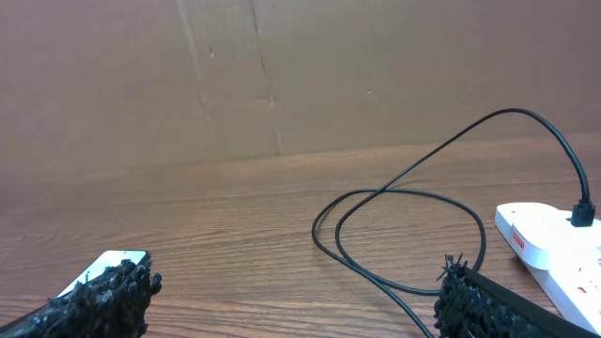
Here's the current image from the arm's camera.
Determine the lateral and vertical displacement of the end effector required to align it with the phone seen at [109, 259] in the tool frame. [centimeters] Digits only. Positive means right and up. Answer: -25.6, -21.1
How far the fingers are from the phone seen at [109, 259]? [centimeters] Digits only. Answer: 41.2
